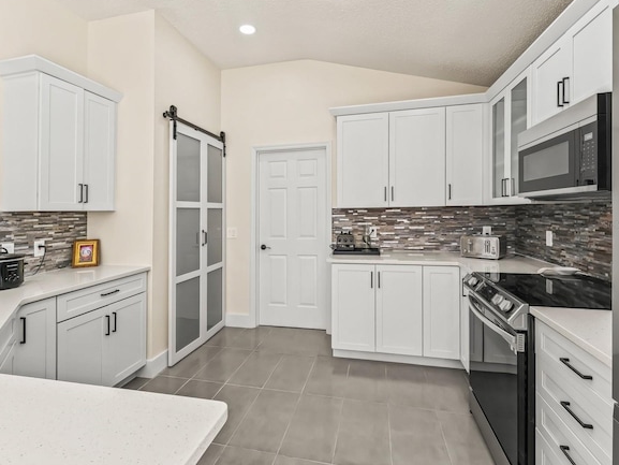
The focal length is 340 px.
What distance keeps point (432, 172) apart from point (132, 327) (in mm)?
2985

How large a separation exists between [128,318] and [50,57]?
7.03 feet

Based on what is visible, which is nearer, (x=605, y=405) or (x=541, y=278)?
(x=605, y=405)

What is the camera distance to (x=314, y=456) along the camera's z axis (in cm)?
194

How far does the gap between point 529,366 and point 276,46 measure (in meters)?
3.52

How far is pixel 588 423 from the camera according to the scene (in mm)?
1167

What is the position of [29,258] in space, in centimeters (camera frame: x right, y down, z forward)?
(-208, 19, 246)

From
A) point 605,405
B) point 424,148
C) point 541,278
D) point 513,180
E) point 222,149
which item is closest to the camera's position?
point 605,405

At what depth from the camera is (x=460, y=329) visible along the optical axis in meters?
2.96

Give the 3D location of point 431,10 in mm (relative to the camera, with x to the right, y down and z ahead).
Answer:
(879, -1603, 2431)

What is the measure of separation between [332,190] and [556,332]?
2.73 metres

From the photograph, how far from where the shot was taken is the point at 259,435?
2111mm

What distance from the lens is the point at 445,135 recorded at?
3264 millimetres

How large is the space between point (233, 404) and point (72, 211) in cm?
190

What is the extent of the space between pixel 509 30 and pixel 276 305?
3.48 meters

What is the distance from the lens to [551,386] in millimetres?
1413

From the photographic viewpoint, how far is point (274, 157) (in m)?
4.13

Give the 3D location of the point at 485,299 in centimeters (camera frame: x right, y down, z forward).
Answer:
(99, 37, 196)

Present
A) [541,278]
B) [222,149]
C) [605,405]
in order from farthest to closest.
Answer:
[222,149], [541,278], [605,405]

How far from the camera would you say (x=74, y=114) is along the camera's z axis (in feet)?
8.03

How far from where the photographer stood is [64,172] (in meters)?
2.42

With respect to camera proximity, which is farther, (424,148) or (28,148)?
(424,148)

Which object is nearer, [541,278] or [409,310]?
[541,278]
